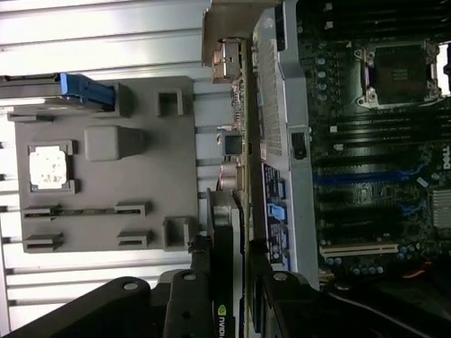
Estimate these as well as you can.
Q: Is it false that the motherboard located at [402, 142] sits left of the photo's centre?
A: Yes
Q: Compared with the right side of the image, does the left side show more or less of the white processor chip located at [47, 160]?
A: More
